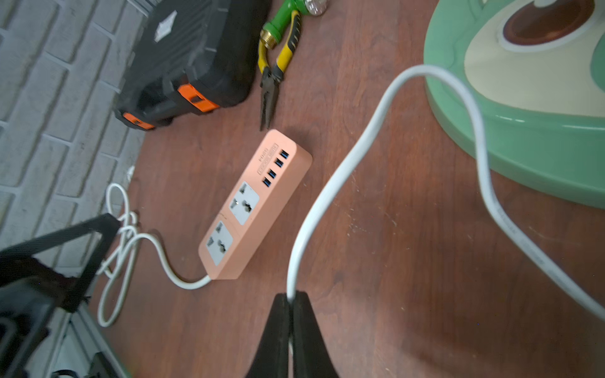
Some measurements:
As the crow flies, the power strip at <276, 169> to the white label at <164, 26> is 15 inches.
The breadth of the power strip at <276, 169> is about 2 inches.
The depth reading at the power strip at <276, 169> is 8 inches.
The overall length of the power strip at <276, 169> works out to 6 inches.
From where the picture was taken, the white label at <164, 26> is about 15 inches away.
